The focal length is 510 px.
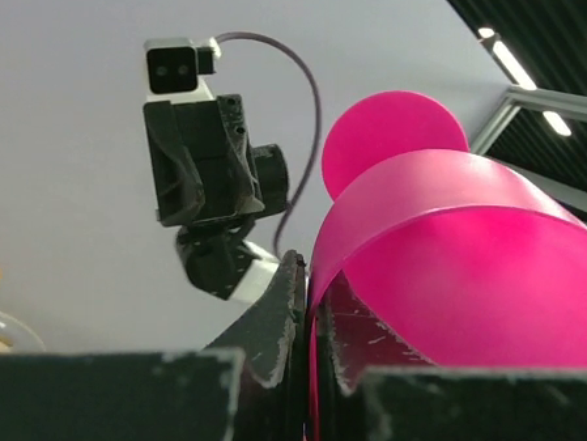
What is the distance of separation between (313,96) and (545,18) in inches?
93.14

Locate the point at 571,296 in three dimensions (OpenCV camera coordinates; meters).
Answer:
(0.076, 0.021, 0.137)

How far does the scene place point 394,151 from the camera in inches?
9.46

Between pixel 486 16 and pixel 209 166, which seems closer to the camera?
pixel 209 166

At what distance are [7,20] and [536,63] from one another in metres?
3.14

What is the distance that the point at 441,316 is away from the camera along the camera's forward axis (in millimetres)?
159

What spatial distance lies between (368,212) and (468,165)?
27 mm

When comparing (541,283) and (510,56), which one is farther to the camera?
(510,56)

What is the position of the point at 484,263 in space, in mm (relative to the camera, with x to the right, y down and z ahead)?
(60, 14, 159)

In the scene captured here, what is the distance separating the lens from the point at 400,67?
2.868 ft

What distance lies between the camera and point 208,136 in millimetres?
412

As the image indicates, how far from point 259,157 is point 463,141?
0.971ft

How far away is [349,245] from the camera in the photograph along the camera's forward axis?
0.346 feet

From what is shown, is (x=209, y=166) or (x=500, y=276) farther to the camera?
(x=209, y=166)

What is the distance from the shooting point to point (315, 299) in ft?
0.34

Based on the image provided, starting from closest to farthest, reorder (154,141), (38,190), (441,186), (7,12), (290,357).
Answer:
(290,357) < (441,186) < (154,141) < (7,12) < (38,190)

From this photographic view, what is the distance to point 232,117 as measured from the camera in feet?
1.35

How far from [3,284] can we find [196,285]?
0.45 metres

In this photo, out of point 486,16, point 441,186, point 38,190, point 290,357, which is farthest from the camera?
point 486,16

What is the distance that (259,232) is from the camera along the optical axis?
89.7 centimetres

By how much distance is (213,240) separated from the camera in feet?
1.63

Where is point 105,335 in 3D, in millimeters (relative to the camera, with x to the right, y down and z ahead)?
(-319, 194, 884)

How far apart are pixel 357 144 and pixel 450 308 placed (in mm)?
107
